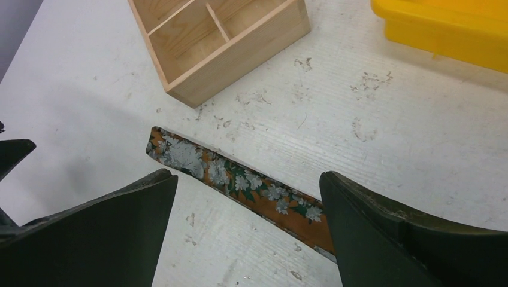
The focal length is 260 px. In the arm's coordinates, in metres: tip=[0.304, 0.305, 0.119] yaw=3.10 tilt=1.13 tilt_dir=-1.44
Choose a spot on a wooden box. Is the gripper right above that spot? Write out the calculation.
Wooden box: at (212, 38)
Going straight down, the gripper lands at: (287, 185)
Gap right in the picture ≈ -0.089 m
Gap up in the picture ≈ 0.180 m
Picture right, in the arm's axes = (cos(yaw), sin(yaw)) = (cos(3.10), sin(3.10)) = (-0.999, 0.042)
Picture up, in the arm's axes = (-sin(yaw), cos(yaw)) = (-0.042, -0.999)
Move = gap right × picture right + gap up × picture up = -0.089 × (-0.999, 0.042) + 0.180 × (-0.042, -0.999) = (0.081, -0.184) m
Goal = tip + move = (0.304, 0.305) + (0.081, -0.184) = (0.385, 0.121) m
Distance to move = √(0.081² + (-0.184)²) = 0.201 m
Lined up (within 0.02 m)? 0.201 ≥ 0.02, so no
